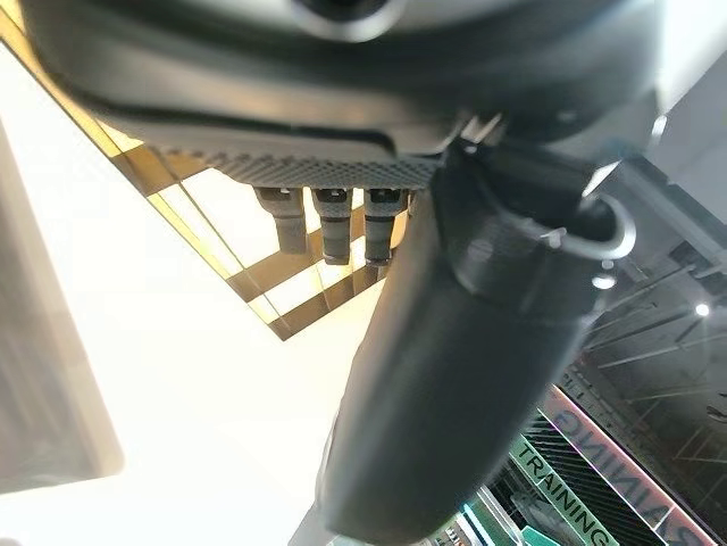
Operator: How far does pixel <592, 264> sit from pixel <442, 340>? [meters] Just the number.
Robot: 0.025
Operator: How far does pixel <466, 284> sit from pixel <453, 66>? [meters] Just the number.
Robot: 0.030
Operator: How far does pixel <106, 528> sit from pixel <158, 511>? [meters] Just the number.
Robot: 0.043
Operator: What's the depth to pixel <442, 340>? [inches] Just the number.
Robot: 2.3
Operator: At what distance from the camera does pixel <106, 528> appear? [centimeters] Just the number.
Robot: 15.5
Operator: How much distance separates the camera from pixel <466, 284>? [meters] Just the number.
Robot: 0.055
